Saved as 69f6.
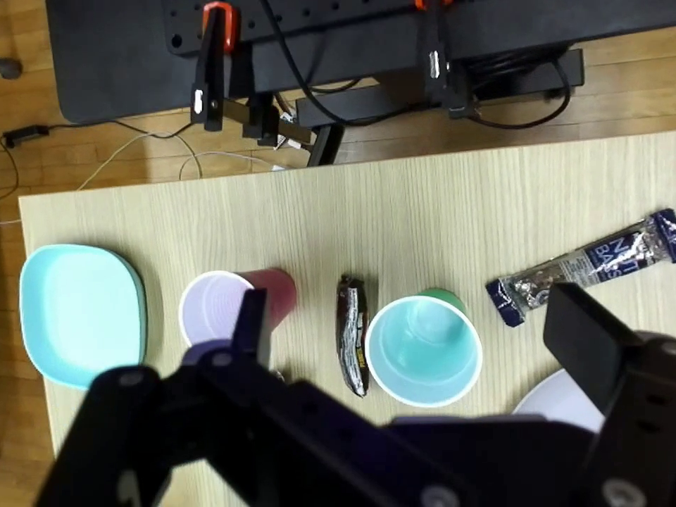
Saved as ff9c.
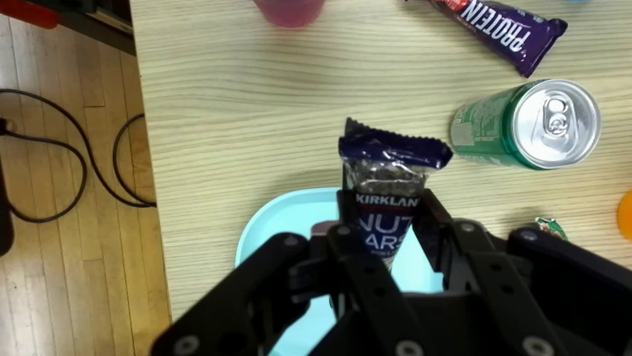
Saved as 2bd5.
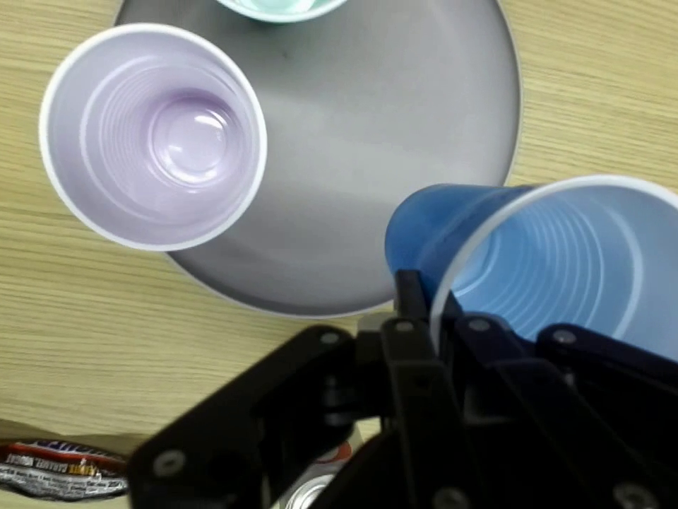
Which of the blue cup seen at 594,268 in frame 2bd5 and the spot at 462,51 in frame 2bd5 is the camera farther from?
The spot at 462,51 in frame 2bd5.

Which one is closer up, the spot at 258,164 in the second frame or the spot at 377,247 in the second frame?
The spot at 377,247 in the second frame.

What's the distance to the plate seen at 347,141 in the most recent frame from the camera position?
~34.6 cm.

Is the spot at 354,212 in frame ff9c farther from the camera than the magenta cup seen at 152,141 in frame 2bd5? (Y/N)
N.

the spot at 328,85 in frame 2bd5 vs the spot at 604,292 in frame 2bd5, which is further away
The spot at 328,85 in frame 2bd5.

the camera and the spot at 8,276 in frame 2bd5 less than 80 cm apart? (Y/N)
Y.

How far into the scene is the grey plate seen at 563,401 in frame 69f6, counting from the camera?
~50.0 cm.

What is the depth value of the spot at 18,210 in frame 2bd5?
~32.5 cm.

